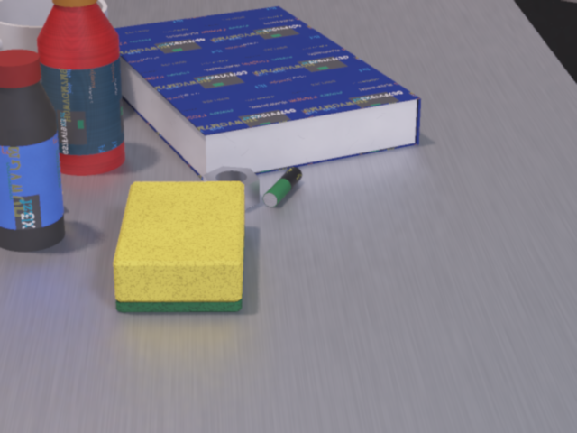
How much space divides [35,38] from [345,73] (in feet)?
0.736

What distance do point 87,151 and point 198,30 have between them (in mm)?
215

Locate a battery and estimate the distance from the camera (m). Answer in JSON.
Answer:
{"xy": [282, 187], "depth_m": 0.854}

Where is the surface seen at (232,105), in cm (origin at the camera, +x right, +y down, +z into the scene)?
(-3.9, -7.6, 91.1)

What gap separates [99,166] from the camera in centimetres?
89.2

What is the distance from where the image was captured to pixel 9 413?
2.102 feet

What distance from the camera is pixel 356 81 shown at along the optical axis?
0.955 m

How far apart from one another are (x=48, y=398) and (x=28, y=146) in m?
0.174

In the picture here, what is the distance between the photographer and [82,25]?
855 mm

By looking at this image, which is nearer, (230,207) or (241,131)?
(230,207)

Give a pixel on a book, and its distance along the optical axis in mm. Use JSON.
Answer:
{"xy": [260, 92], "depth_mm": 935}

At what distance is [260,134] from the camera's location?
0.885 m

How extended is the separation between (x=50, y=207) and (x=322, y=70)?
0.271 metres

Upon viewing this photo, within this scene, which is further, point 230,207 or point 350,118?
point 350,118

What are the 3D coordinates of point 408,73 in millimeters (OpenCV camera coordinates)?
(98, -116, 1075)

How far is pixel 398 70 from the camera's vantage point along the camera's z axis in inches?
42.57

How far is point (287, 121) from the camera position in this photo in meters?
0.888

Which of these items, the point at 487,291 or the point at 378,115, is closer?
the point at 487,291

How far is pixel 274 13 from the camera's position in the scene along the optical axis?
110.3cm
